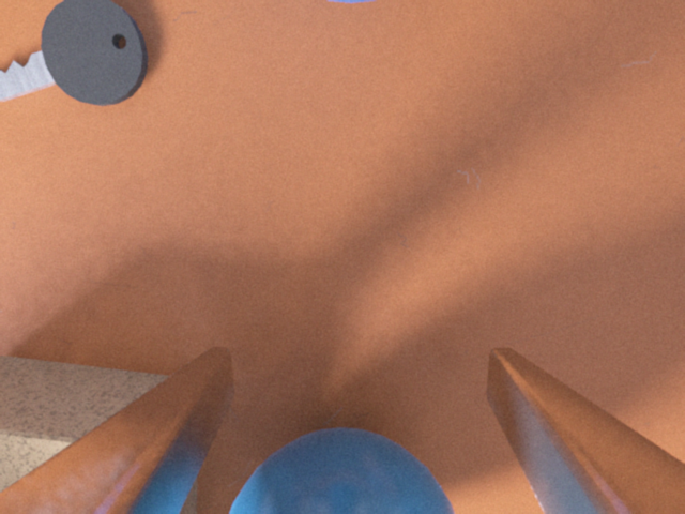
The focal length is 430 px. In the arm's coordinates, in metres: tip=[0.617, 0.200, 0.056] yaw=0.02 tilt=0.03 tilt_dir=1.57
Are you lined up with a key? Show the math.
Key: pixel (84, 55)
Spot straight below the gripper: (358, 350)
Gap right in the picture ≈ -0.074 m
Gap up in the picture ≈ 0.090 m
Picture right, in the arm's axes = (cos(yaw), sin(yaw)) = (cos(0.02), sin(0.02)) = (1.000, 0.020)
Picture up, in the arm's axes = (-sin(yaw), cos(yaw)) = (-0.020, 1.000)
Move = gap right * picture right + gap up * picture up = -0.074 * (1.000, 0.020) + 0.090 * (-0.020, 1.000) = (-0.076, 0.089) m
Goal = tip + move = (0.617, 0.200) + (-0.076, 0.089) = (0.541, 0.289) m
Distance to move = sqrt((-0.076)^2 + 0.089^2) = 0.117 m
Lined up (within 0.02 m)? 0.117 >= 0.02, so no
